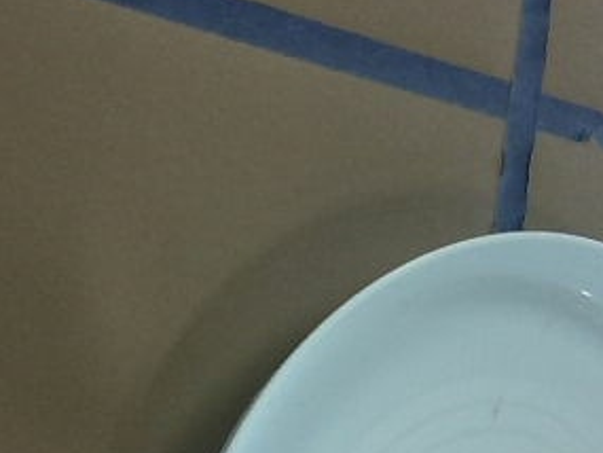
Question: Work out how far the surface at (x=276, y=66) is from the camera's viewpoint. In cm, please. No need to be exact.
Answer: ~23 cm

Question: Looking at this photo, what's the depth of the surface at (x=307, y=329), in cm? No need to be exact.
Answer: ~23 cm

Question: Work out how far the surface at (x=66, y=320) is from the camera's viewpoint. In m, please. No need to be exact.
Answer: ~0.20 m

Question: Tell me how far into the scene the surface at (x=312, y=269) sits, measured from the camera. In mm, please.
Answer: ~228 mm

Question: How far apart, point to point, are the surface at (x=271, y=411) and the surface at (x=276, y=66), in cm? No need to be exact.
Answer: ~8 cm

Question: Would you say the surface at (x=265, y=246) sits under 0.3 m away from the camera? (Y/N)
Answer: Y

